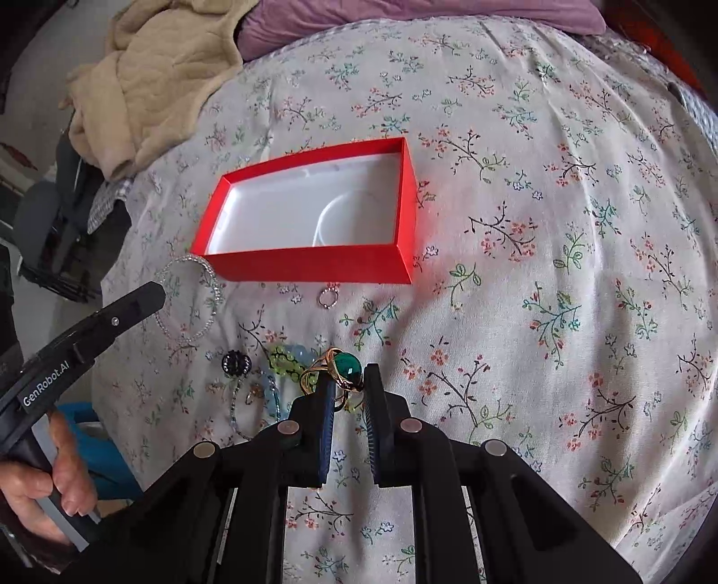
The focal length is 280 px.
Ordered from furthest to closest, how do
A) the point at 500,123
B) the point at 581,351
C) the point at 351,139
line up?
the point at 351,139 → the point at 500,123 → the point at 581,351

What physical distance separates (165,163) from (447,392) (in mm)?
615

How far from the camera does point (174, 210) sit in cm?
34.9

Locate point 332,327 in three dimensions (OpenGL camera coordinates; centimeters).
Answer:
(-1.4, -1.8, -20.4)

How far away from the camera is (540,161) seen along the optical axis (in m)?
0.175

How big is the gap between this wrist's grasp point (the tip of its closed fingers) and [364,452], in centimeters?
7.7

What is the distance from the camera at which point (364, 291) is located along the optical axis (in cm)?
20.7

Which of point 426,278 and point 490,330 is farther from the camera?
point 426,278

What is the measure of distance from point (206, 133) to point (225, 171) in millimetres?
145

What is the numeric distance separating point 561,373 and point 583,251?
3.60 inches

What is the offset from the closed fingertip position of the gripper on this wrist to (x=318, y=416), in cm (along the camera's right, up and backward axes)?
(-1.1, 0.1, 4.9)

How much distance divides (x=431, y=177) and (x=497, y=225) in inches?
2.80

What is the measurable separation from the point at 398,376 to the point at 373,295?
6.3 centimetres

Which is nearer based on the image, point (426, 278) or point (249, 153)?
point (426, 278)

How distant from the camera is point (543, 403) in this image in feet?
0.449

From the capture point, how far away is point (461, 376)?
160 millimetres

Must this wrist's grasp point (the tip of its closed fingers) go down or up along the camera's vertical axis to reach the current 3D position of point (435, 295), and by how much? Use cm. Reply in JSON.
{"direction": "up", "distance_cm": 4.2}

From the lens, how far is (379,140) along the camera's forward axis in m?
0.176

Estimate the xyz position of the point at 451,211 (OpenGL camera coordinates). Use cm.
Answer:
(7.8, 7.2, -19.8)

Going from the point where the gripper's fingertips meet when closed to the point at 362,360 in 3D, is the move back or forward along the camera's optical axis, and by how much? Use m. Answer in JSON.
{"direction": "forward", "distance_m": 0.059}

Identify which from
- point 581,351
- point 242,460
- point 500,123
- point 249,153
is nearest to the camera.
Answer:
point 242,460

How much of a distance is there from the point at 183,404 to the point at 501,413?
0.932ft

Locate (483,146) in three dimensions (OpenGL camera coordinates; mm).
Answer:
(120, 141, -199)

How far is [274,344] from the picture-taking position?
219mm

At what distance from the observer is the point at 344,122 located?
10.50 inches

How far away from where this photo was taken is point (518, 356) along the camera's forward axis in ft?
0.495

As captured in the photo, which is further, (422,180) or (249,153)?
(249,153)
